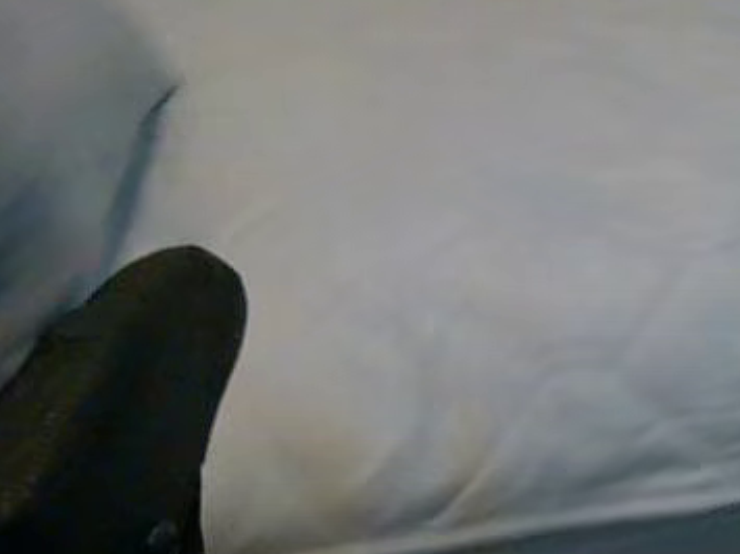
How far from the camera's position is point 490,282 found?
47.7 centimetres

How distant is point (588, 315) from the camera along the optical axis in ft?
1.499

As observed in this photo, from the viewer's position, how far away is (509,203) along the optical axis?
1.759ft

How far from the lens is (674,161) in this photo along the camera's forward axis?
56.1 cm

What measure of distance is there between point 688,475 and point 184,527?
1.286ft

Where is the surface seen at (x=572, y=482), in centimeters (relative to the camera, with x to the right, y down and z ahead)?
(10.0, 10.1, 42.0)

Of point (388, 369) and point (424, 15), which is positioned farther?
point (424, 15)

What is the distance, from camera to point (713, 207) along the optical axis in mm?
514

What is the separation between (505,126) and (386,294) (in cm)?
21.5

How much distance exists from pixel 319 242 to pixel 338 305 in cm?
6.0

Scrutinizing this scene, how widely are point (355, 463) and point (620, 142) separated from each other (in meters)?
0.312

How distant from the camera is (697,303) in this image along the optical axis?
0.460 meters

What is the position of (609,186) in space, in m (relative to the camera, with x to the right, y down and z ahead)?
(0.156, -0.059, 0.543)

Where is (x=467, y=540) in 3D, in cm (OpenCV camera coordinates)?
(4.8, 12.8, 41.8)

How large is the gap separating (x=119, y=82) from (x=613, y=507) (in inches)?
15.86

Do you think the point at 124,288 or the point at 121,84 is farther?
the point at 121,84

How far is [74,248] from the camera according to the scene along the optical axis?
42.6 cm

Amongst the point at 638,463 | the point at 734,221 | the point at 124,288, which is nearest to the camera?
the point at 124,288

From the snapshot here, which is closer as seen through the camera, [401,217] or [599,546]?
[599,546]

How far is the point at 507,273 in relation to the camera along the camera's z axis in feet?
1.577

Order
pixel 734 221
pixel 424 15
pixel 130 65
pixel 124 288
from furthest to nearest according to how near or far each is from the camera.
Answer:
pixel 424 15 → pixel 130 65 → pixel 734 221 → pixel 124 288

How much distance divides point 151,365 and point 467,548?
0.370 m

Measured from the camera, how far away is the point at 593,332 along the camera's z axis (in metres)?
0.451
